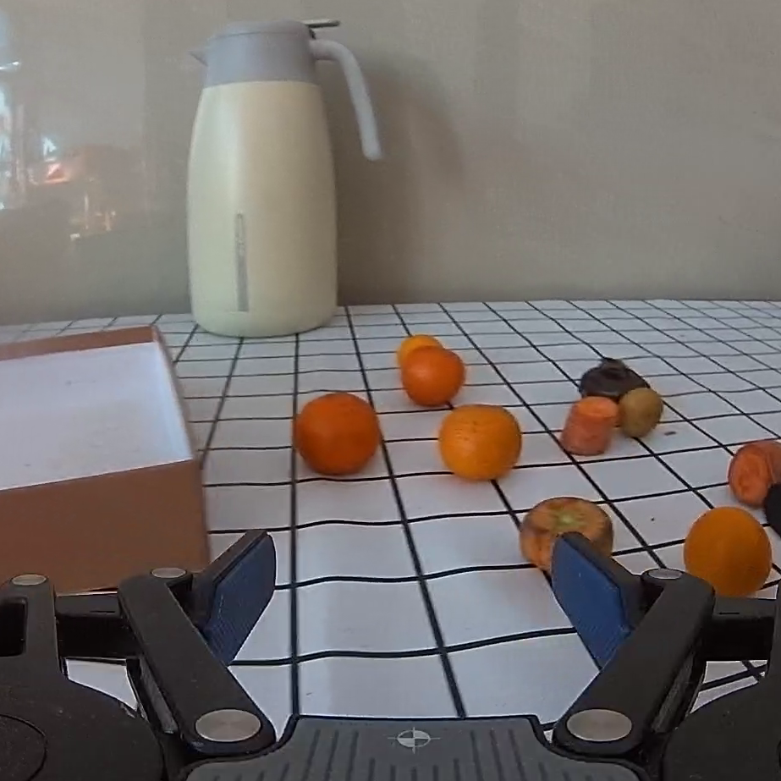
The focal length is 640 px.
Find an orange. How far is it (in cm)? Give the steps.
Pixel: (478, 438)
Opposite edges: (438, 442), (521, 442)
Apparent span = 521 − 438 = 83 px
Physical span ≈ 3.9 cm
Distance from the camera = focal length × physical span / apparent span = 640 × 3.9 / 83 = 30.1 cm
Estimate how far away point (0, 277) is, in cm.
59.8
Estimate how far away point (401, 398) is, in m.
0.401
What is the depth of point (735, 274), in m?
0.736
